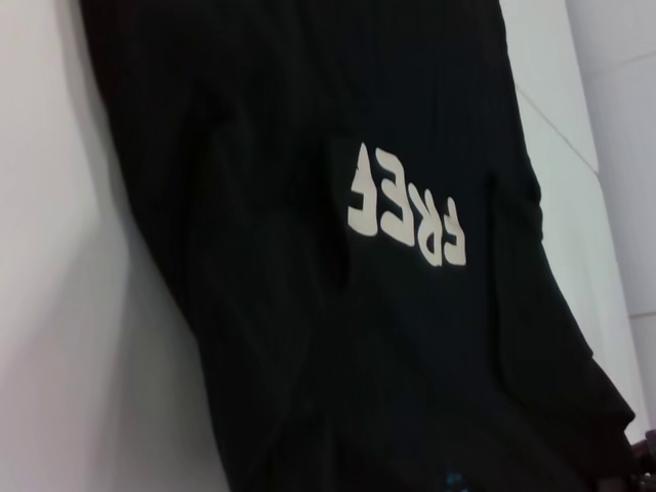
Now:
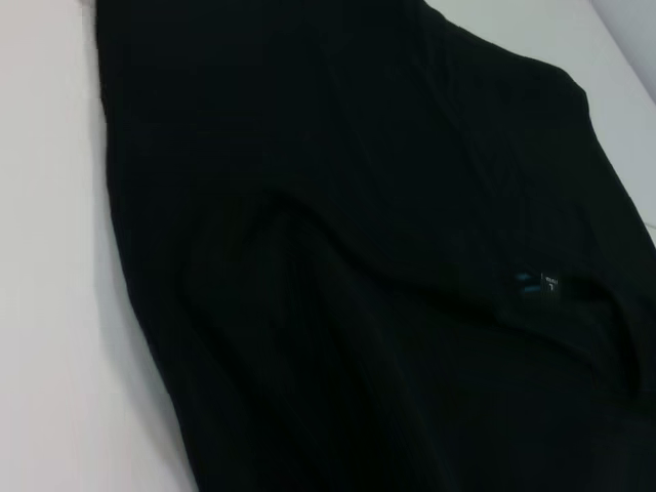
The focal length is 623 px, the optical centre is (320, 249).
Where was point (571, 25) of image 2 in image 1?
out of view
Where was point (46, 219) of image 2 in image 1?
out of view
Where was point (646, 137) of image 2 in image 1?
[548, 26]
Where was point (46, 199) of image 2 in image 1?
out of view
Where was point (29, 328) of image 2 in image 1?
out of view
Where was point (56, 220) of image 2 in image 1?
out of view
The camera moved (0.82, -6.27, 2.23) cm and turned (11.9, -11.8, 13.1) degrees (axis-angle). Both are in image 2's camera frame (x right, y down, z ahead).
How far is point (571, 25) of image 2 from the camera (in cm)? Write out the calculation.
Match in image 1: out of view, so can't triangulate
Estimated depth ≈ 82.0 cm
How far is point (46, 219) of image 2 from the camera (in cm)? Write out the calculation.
Match in image 1: out of view, so can't triangulate
Estimated depth ≈ 20.5 cm
